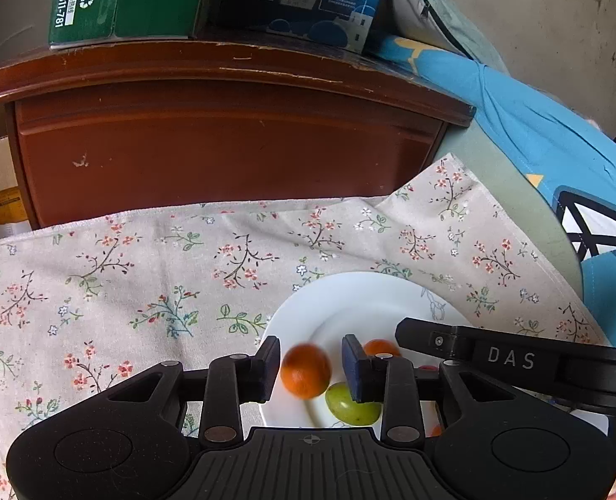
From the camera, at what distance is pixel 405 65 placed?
15.49 inches

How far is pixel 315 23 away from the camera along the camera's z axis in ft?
1.24

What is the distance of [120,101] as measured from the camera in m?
0.19

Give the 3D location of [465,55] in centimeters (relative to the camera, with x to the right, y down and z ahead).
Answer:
(21.6, -27.6, 33.4)

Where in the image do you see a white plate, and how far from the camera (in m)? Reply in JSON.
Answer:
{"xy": [354, 296], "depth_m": 0.256}

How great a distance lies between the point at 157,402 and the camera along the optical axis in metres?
0.07

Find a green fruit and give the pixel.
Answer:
(351, 405)

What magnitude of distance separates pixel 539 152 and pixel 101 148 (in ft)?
1.32

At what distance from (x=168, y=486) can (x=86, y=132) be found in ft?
0.83

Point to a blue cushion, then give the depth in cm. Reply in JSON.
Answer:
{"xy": [554, 145], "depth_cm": 22.4}

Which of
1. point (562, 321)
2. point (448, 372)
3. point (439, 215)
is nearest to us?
point (448, 372)

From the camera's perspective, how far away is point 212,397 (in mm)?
74

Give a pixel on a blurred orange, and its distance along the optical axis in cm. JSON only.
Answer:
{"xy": [306, 371], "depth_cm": 14.1}

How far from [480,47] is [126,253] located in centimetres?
50.3

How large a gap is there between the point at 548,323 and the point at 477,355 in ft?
0.73

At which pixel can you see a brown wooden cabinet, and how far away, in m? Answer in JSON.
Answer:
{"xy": [228, 145], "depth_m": 0.256}

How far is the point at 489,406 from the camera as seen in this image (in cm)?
6.0

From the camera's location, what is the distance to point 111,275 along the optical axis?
216mm

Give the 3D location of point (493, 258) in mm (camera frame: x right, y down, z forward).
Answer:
(197, 7, 292)

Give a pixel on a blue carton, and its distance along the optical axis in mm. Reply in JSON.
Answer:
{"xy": [304, 8], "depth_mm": 362}

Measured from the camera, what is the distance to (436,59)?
0.35 meters

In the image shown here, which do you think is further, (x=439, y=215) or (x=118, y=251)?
(x=439, y=215)

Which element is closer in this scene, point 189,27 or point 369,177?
point 189,27
